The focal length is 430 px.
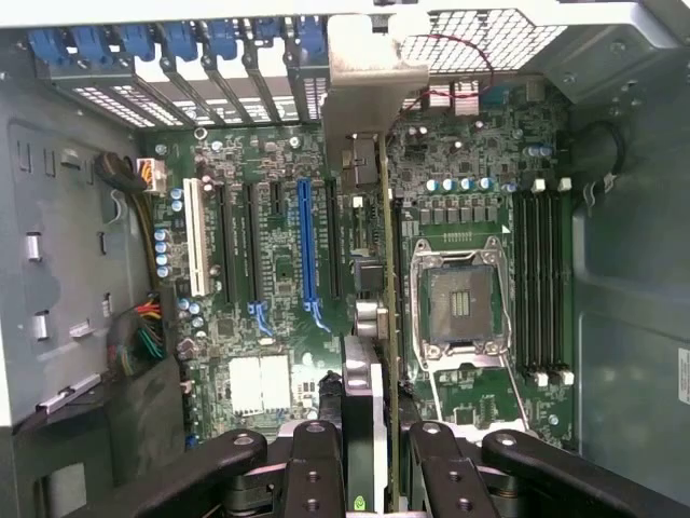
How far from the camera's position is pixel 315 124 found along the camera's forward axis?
0.319m

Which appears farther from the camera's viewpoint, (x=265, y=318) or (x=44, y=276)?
(x=265, y=318)

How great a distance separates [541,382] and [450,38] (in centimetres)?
24.9

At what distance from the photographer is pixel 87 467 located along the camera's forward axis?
0.203 meters

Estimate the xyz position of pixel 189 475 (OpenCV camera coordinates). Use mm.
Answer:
(-31, 43, 85)

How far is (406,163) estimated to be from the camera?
0.322 metres

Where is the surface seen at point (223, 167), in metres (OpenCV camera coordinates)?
(-0.091, -0.072, 0.319)

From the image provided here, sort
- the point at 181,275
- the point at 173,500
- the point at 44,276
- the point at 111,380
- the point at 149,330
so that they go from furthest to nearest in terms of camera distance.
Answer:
the point at 181,275
the point at 149,330
the point at 111,380
the point at 44,276
the point at 173,500

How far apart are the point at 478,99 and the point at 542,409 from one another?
0.802 feet

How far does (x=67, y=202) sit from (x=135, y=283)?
0.277 ft

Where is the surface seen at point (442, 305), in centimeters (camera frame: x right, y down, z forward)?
(7.6, 3.2, 32.8)

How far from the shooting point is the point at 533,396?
338 millimetres

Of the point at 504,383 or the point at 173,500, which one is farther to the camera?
the point at 504,383

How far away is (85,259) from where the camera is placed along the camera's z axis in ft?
0.801

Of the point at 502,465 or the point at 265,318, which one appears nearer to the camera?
the point at 502,465

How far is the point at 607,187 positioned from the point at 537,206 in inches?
1.96

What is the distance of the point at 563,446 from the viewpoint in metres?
0.340

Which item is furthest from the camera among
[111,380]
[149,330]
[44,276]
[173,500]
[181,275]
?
[181,275]

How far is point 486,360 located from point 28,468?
0.941 ft

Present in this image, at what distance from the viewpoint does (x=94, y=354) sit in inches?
9.68

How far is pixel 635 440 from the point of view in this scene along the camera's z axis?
10.58 inches

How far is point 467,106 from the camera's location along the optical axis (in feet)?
0.960

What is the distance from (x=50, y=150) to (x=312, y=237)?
6.66 inches
